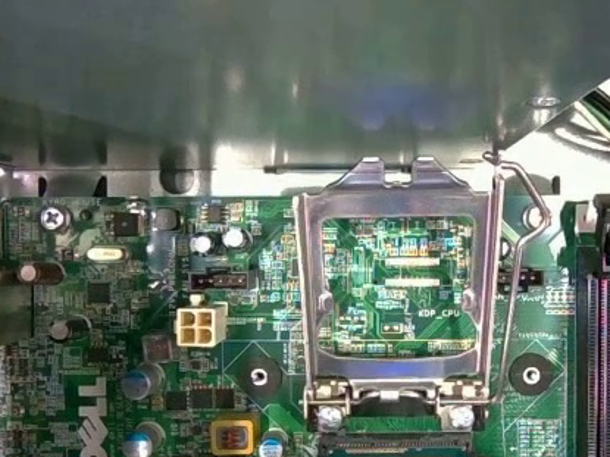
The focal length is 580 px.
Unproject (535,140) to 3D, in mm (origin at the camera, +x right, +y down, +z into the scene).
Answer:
(67, -26, 164)

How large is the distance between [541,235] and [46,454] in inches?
5.90

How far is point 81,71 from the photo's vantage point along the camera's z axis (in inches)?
3.18

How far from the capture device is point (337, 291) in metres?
0.16

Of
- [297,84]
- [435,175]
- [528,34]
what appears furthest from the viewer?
[435,175]

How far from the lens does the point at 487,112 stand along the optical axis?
0.10 meters

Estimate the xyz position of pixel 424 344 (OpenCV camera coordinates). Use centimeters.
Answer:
(3.3, 3.2, 15.6)

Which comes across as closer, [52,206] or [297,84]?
[297,84]

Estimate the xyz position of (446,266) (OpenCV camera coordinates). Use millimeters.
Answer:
(39, 10, 156)

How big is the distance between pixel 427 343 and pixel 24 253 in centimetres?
11.3

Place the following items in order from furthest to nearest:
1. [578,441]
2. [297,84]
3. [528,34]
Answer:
[578,441] → [297,84] → [528,34]

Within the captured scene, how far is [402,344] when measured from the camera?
0.514ft

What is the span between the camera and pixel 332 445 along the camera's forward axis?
6.05 inches

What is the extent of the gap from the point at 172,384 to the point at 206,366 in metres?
0.01

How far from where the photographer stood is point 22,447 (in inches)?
6.49

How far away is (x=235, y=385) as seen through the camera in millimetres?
160

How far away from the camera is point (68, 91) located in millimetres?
91

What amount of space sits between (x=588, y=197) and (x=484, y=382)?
62mm

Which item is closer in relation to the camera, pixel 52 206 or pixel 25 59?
pixel 25 59

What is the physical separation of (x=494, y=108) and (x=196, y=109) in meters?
0.05

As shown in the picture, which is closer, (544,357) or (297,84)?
(297,84)

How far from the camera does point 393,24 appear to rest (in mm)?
62
